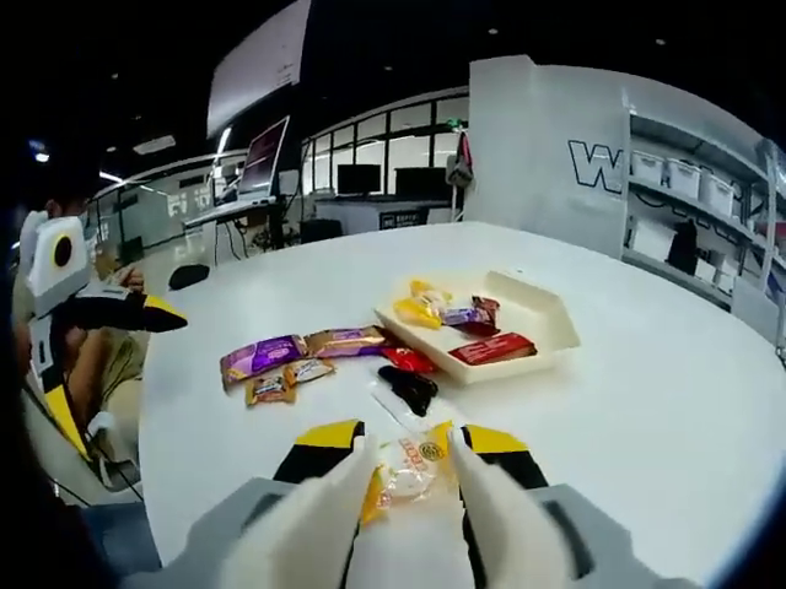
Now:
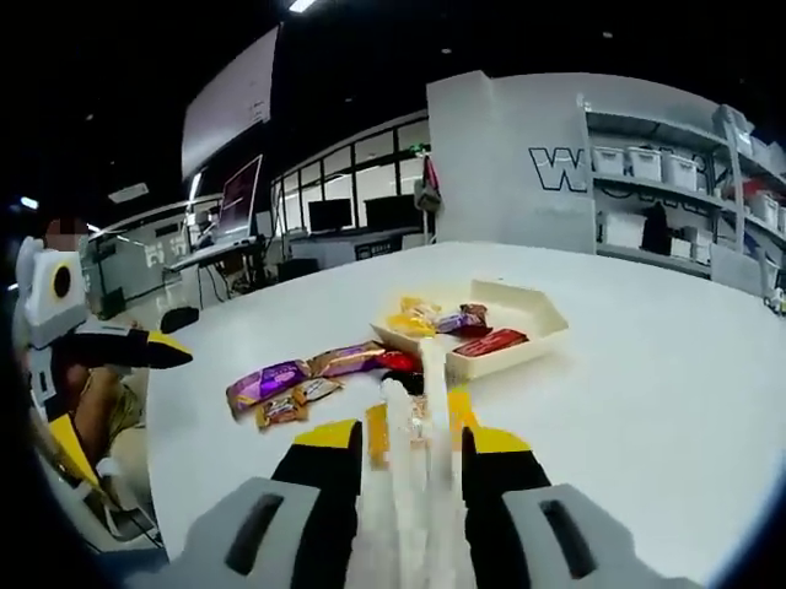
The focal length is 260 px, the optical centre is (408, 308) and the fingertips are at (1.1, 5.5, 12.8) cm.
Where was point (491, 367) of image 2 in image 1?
[492, 374]
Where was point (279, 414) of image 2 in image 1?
[266, 393]
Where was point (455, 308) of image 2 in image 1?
[466, 299]
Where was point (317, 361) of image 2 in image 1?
[313, 339]
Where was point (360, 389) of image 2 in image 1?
[352, 376]
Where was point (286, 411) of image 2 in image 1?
[274, 391]
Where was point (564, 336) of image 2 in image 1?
[574, 351]
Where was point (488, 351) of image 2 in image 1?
[490, 357]
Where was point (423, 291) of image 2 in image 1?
[435, 276]
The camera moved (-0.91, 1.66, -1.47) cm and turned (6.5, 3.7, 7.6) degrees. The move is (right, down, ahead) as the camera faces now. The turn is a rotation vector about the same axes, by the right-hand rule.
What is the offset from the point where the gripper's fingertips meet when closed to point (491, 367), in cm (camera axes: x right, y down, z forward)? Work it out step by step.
Same point in image 1: (492, 374)
Lens distortion: small
With the camera's turn undone = (492, 374) rotated by (-6.5, -3.7, -7.6) degrees = (486, 394)
Parallax in y = 394 - 367 = 27 px
Pixels from centre = 394 - 308 = 86 px
Depth = (focal length · move down - pixels from centre · move ahead) / parallax = (260 · 1.66 - 86 · (-1.47)) / 27 = (431.6 - (-126.42)) / 27 = 558.02 / 27 = 20.7 cm
Right of the camera ≈ 7.0 cm
Down from the camera ≈ 4.9 cm
From the fingertips = (right, down, depth) - fingertips = (7.0, 4.9, 20.7) - (1.1, 5.5, 12.8) = (5.9, -0.6, 7.9) cm
If I closed now, would that point be between the fingertips? no
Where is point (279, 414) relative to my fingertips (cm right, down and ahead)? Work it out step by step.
Same point in image 1: (266, 393)
Lens distortion: significant, but it mostly cancels in the depth
With the camera's turn undone = (266, 393) rotated by (-6.5, -3.7, -7.6) degrees = (251, 452)
Parallax in y = 452 - 414 = 38 px
Pixels from centre = 452 - 308 = 144 px
Depth = (focal length · move down - pixels from centre · move ahead) / parallax = (260 · 1.66 - 144 · (-1.47)) / 38 = (431.6 - (-211.68)) / 38 = 643.28 / 38 = 16.9 cm
Right of the camera ≈ -9.9 cm
Down from the camera ≈ 8.1 cm
From the fingertips = (right, down, depth) - fingertips = (-9.9, 8.1, 16.9) - (1.1, 5.5, 12.8) = (-11.0, 2.6, 4.1) cm
If I closed now, would that point be between the fingertips? no
